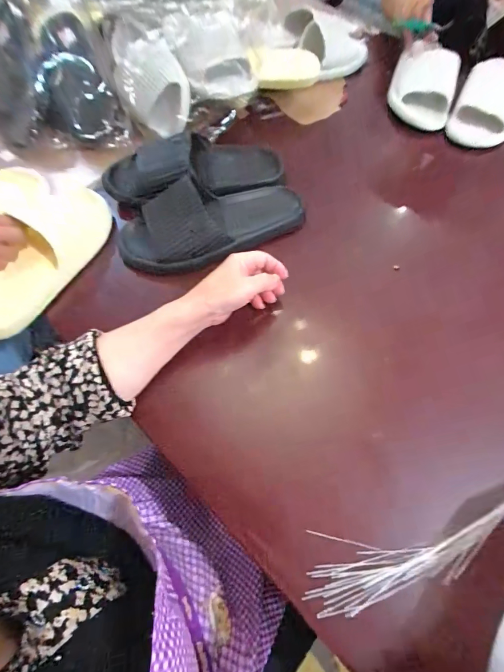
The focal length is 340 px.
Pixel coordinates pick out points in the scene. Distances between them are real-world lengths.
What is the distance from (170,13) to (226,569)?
2.981 ft

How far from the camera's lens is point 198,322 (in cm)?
38.7

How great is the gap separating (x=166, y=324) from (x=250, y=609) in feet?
1.348

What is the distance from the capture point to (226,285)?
0.388m

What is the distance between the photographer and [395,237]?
720mm

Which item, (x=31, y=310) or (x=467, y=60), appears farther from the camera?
(x=467, y=60)

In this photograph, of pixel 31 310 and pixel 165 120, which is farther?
pixel 165 120

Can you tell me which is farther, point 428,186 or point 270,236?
point 428,186

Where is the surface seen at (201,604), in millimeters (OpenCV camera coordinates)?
(-62, 332, 414)

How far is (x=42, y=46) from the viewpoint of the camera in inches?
23.14

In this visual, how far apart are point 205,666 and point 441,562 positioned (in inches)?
11.20

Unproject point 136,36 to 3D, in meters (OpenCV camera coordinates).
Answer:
(-0.194, -0.508, 0.591)

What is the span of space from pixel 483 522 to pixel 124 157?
70.8cm

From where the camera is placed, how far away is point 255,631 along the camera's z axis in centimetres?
44.5

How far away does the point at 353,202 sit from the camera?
2.283 feet

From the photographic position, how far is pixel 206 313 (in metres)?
0.384

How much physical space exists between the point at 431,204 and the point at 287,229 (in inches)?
15.22

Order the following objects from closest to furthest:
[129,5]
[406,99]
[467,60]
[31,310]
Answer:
[31,310] → [129,5] → [406,99] → [467,60]

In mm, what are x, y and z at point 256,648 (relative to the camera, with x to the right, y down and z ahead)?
(7, 407, 432)

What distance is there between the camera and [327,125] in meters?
0.651

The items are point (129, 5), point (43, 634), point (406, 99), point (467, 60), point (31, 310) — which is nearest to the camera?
point (43, 634)

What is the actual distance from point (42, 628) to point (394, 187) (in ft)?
2.652

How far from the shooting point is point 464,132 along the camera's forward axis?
2.033 ft
